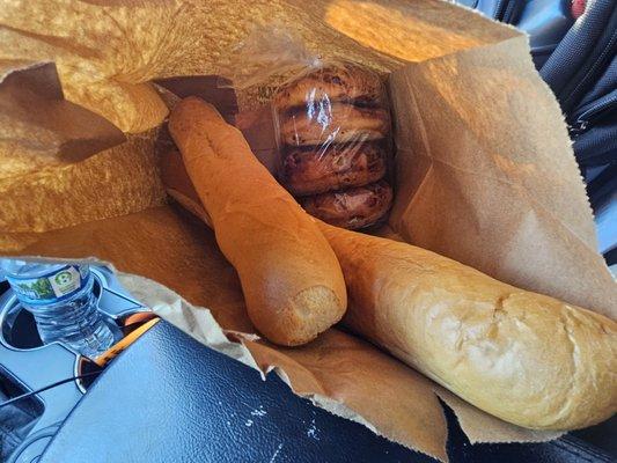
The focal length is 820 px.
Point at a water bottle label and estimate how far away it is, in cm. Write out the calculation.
Pixel: (50, 285)
Edge pixels: (15, 292), (87, 277)
Span in pixels = √((87 − 15)² + (292 − 277)²) = 74 px
True span ≈ 7.0 cm
Distance from the camera = focal length × true span / span in pixels = 820 × 7.0 / 74 = 77.6 cm
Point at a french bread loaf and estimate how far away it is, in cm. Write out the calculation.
Pixel: (472, 330)
Edge pixels: (163, 170), (615, 399)
Span in pixels = √((615 − 163)² + (399 − 170)²) = 507 px
True span ≈ 31.1 cm
Distance from the camera = focal length × true span / span in pixels = 820 × 31.1 / 507 = 50.3 cm
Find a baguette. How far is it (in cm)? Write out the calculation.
Pixel: (259, 229)
Edge pixels: (183, 100), (320, 331)
Span in pixels = √((320 − 183)² + (331 − 100)²) = 269 px
True span ≈ 18.5 cm
Distance from the camera = focal length × true span / span in pixels = 820 × 18.5 / 269 = 56.4 cm
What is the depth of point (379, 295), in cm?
55.6
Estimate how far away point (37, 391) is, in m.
0.76
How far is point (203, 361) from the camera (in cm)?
60.7
